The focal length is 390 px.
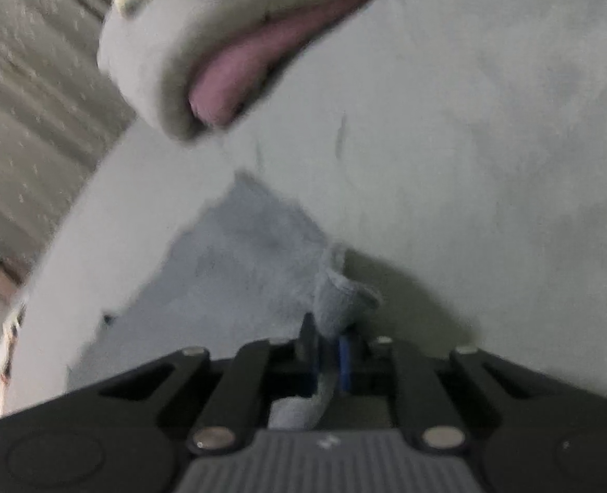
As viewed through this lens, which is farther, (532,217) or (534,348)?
(532,217)

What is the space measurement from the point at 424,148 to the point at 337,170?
72mm

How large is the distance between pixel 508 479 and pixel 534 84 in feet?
0.735

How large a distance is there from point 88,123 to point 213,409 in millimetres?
2554

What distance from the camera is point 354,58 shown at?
1.187ft

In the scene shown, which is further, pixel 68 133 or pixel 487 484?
pixel 68 133

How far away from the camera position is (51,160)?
2.099 meters

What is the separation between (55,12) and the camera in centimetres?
165.4

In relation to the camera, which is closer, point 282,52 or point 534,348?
point 534,348

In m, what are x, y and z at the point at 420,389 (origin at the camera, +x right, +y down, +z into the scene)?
(0.023, 0.029, 0.071)

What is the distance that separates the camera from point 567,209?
14.5 cm

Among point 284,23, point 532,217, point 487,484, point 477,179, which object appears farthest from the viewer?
point 284,23

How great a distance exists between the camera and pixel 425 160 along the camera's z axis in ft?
0.733

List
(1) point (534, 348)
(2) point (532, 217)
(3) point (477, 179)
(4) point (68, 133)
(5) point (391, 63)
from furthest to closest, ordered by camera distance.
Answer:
(4) point (68, 133) → (5) point (391, 63) → (3) point (477, 179) → (2) point (532, 217) → (1) point (534, 348)

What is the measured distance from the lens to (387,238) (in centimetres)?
21.5

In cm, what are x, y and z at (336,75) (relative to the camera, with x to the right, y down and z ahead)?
(3.1, -17.2, 36.7)

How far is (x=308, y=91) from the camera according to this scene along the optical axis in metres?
0.388

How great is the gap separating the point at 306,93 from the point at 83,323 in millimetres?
495

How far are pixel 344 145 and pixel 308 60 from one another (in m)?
0.210

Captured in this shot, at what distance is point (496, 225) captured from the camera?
0.169 m

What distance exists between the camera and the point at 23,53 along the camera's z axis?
169.0 centimetres

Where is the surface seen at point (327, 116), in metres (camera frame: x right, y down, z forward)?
(0.021, -0.116, 0.334)

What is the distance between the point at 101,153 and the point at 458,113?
2481 mm
